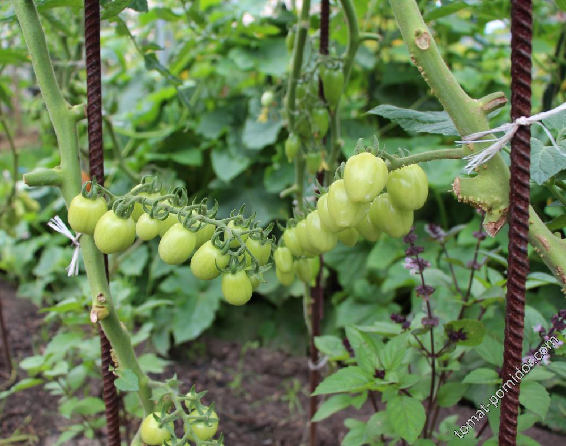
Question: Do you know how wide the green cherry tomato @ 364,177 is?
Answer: 2.7 centimetres

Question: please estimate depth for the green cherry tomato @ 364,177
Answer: 47.2 centimetres

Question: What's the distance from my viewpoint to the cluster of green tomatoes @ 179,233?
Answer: 50.6 centimetres

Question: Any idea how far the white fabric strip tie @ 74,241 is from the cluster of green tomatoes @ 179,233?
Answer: 10.7 centimetres

